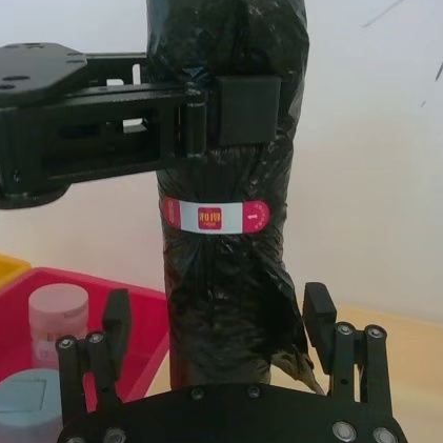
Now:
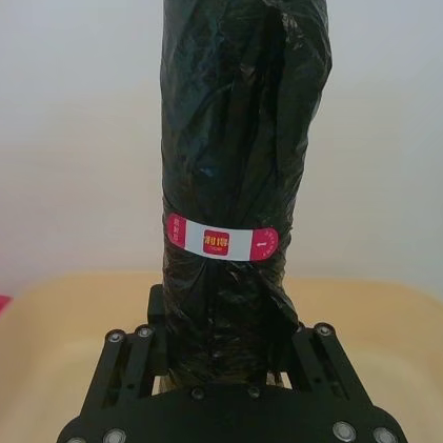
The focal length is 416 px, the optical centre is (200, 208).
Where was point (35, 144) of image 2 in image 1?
hidden
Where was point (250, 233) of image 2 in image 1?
moved
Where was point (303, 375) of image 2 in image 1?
on the gripper
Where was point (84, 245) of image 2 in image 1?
hidden
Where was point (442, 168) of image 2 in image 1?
out of view
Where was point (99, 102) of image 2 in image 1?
hidden
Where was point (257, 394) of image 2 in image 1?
on the gripper
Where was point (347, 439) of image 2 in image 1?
on the gripper
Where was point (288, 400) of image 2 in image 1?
on the gripper
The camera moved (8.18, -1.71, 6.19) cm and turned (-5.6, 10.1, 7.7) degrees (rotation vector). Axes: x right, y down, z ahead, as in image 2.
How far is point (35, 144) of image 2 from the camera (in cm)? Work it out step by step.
Same point in image 1: hidden, so can't triangulate
Depth by eye ~ 38.5 cm
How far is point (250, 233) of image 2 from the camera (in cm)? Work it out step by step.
Same point in image 1: it moved, so can't triangulate
Depth by eye ~ 12.3 cm
